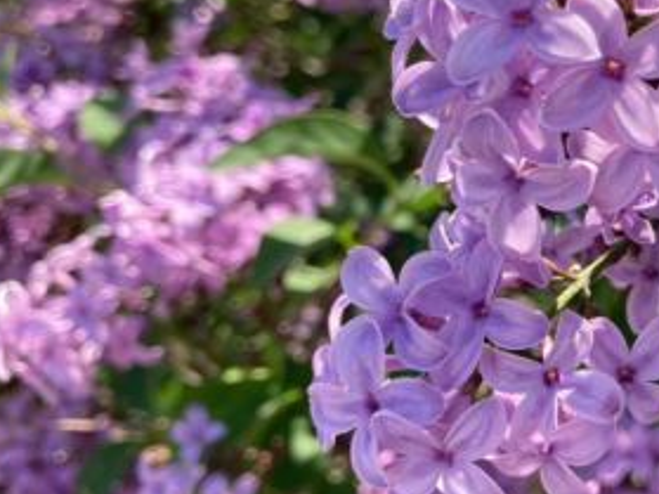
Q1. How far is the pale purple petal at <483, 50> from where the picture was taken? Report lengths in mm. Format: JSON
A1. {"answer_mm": 178}

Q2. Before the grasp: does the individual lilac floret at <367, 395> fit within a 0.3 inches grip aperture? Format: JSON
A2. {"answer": false}

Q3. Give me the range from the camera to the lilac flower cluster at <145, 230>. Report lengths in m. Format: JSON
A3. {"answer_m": 0.347}

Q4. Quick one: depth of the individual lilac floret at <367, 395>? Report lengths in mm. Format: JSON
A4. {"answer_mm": 184}

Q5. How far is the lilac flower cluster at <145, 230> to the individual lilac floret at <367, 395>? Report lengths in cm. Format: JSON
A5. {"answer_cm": 17.4}

